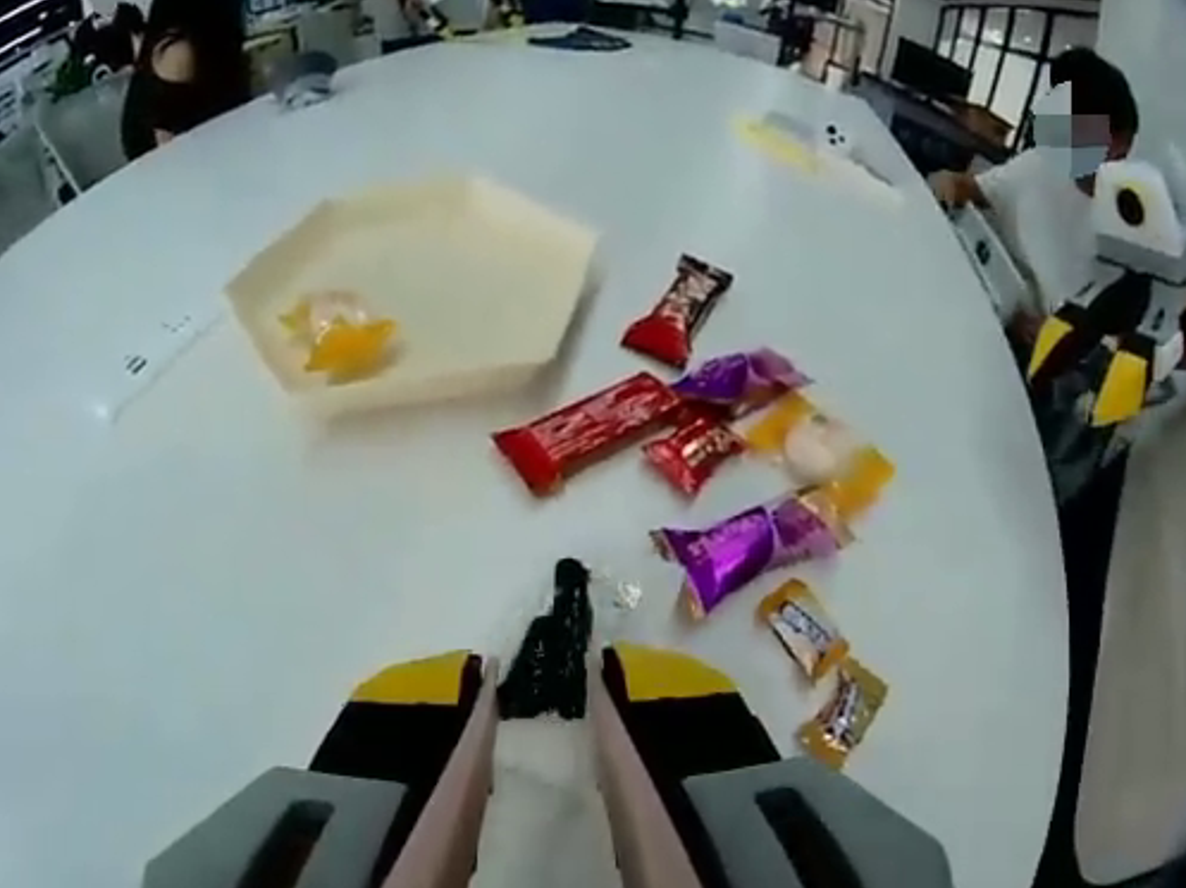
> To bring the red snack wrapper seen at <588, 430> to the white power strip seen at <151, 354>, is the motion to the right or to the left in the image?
left
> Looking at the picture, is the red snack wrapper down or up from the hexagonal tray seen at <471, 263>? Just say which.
down
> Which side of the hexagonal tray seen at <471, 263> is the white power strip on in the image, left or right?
left
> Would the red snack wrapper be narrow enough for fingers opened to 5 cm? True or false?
true
